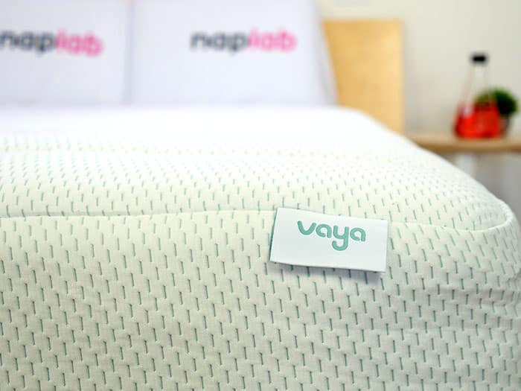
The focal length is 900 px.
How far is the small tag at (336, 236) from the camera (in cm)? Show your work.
Edges: (272, 234), (387, 249)
Actual size ≈ 11.6 cm
Apparent size = √((387 − 272)² + (249 − 234)²) = 116 px
Distance = focal length × actual size ÷ apparent size = 900 × 11.6 ÷ 116 = 90.0 cm
